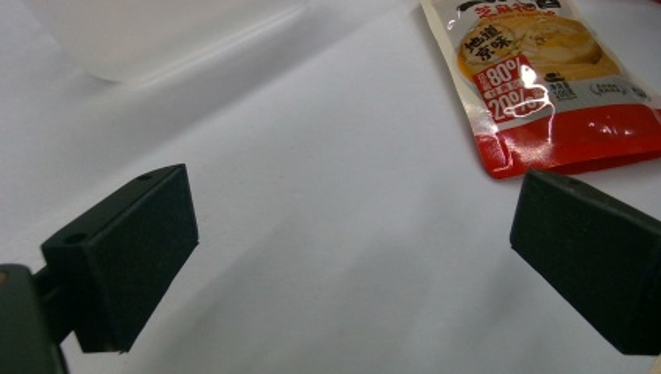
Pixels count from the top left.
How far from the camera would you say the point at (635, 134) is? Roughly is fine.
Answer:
13 cm
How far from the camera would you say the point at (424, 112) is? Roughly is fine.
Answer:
16 cm
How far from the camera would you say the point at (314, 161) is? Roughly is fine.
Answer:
14 cm
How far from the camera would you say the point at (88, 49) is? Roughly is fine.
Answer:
14 cm
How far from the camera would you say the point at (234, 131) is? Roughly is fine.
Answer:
15 cm
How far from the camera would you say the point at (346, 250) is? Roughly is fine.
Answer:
12 cm
